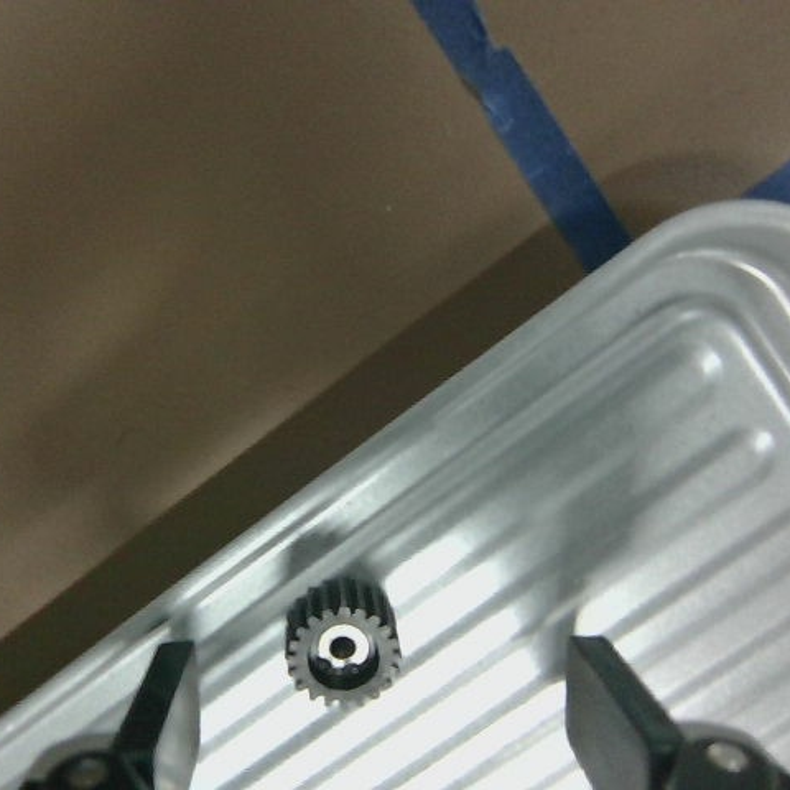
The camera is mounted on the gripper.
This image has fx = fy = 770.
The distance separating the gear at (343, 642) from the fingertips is 0.023 metres.
